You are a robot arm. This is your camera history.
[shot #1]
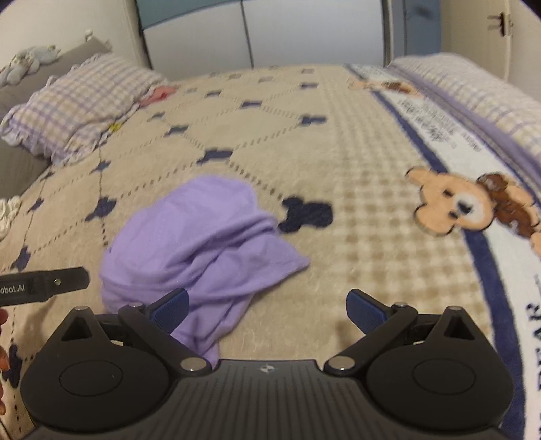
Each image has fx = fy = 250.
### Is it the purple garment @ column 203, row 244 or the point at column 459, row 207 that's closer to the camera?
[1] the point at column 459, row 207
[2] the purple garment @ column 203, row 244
2

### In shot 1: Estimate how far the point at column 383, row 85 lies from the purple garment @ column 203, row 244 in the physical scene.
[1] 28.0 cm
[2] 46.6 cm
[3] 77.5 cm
3

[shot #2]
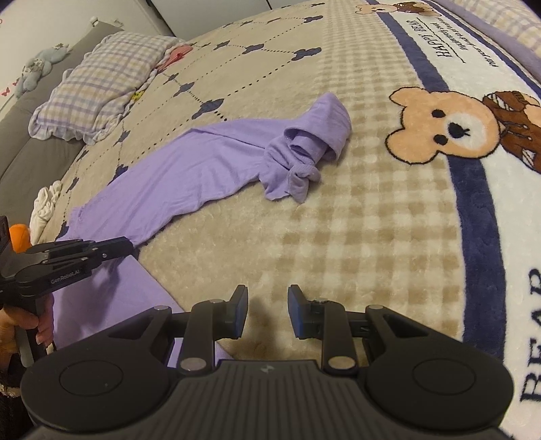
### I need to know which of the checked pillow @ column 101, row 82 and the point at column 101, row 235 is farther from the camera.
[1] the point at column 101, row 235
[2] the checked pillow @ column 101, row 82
2

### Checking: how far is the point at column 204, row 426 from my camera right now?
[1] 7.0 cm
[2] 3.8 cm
2

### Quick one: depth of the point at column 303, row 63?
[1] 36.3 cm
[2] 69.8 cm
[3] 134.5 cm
1

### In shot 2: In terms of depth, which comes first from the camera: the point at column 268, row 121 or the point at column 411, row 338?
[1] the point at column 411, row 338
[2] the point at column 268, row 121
1

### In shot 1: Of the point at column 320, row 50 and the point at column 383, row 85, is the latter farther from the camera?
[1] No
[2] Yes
1

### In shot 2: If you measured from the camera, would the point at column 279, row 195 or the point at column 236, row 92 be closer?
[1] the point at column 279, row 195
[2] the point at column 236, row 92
1

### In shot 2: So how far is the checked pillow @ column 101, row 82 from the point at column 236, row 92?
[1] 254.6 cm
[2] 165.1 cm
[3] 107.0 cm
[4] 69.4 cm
4

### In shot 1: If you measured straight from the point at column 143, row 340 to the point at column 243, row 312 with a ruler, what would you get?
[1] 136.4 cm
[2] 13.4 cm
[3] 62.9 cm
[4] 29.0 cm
2

